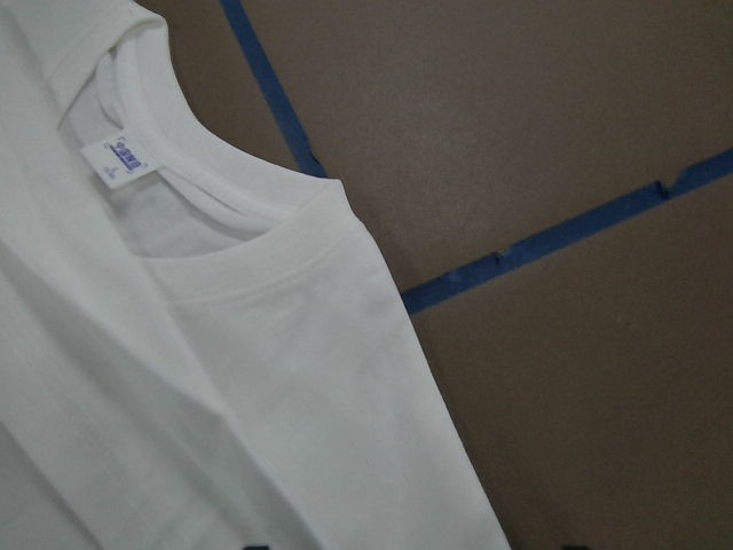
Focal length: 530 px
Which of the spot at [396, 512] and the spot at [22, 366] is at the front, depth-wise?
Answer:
spot at [396, 512]
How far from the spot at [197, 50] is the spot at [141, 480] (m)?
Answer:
0.206
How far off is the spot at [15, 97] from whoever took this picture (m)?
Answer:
0.269
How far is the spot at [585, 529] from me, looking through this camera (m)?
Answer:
0.169
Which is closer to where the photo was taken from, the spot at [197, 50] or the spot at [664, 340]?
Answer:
spot at [664, 340]
